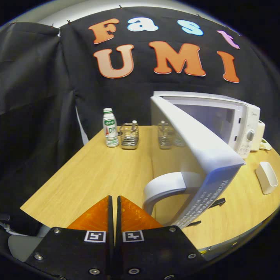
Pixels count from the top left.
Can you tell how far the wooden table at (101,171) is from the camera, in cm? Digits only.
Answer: 39.4
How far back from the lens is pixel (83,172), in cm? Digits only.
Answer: 38.2
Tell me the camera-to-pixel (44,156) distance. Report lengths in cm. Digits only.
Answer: 66.3
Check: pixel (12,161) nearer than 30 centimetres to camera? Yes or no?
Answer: No
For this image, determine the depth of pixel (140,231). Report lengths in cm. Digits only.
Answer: 6.5
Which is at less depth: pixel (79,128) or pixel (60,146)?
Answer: pixel (60,146)
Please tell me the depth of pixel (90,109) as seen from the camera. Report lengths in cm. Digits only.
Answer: 92.7
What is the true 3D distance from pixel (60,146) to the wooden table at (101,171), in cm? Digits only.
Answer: 61.0
